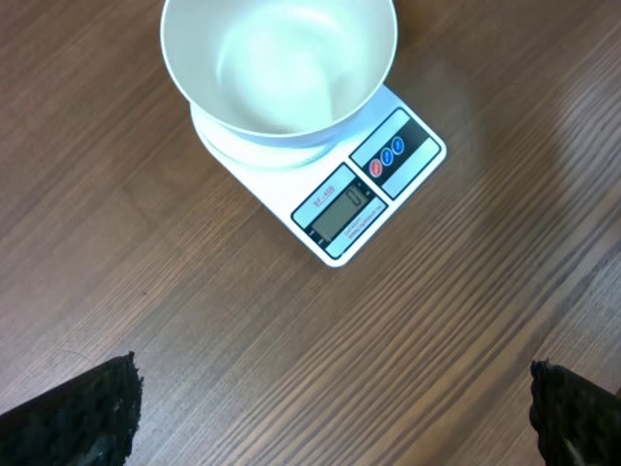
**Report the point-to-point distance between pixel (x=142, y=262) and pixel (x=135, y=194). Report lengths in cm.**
6.2 centimetres.

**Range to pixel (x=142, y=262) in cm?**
37.8 centimetres.

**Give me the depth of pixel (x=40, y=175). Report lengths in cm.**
39.5 centimetres.

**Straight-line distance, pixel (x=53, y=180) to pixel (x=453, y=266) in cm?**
36.7 centimetres.

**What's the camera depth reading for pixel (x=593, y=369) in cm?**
34.7 centimetres.

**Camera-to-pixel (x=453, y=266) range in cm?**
36.6 centimetres.

